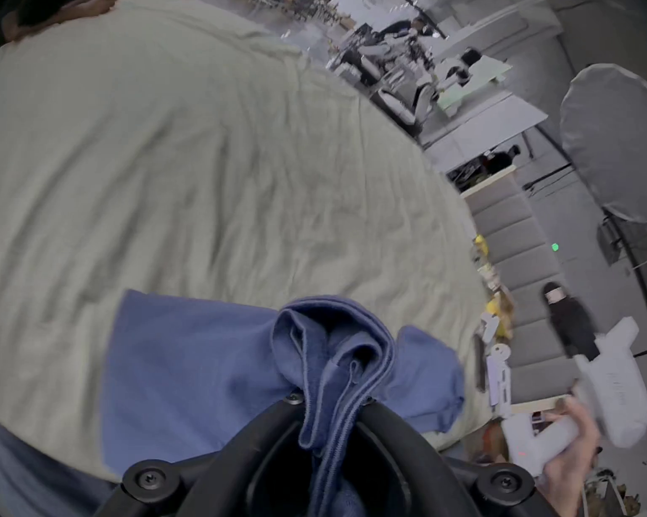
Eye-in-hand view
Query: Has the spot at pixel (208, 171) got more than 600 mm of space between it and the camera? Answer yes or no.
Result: no
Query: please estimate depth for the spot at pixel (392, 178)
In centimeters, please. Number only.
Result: 55.7
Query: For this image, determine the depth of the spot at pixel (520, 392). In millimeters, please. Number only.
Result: 598
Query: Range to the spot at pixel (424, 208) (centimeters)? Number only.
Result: 62.0
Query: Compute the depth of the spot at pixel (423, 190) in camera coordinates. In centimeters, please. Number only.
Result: 69.6
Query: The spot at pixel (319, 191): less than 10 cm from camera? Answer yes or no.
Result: no
